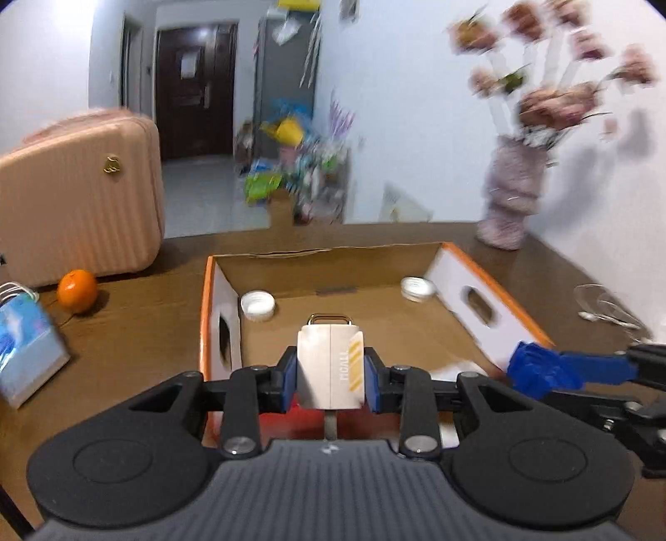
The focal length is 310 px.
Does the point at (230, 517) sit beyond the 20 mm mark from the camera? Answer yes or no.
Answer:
yes
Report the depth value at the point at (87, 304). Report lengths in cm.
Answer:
approx. 32.5 cm
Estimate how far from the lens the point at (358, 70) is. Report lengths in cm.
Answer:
approx. 166.1 cm
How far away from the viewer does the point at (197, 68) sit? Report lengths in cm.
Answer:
approx. 329.8 cm
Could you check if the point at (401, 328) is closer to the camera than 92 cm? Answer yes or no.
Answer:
yes
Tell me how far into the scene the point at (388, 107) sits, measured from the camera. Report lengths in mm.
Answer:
approx. 1413 mm
